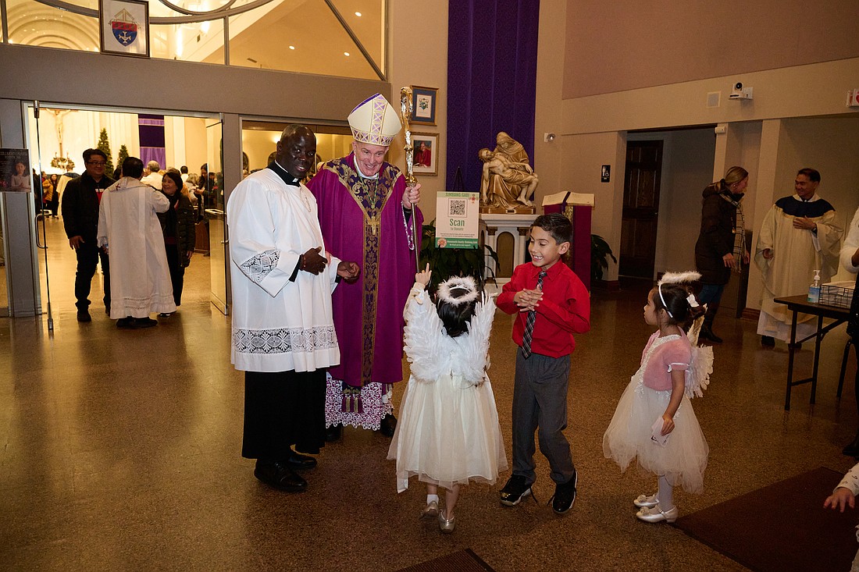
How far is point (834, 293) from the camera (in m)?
4.082
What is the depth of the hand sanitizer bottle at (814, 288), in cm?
421.5
